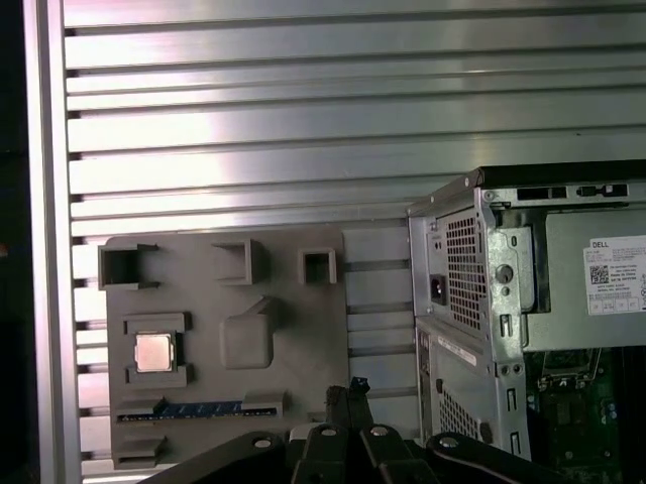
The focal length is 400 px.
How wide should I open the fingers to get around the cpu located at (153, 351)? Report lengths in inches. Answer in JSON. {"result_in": 1.4}
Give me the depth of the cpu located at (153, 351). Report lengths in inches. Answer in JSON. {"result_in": 13.8}
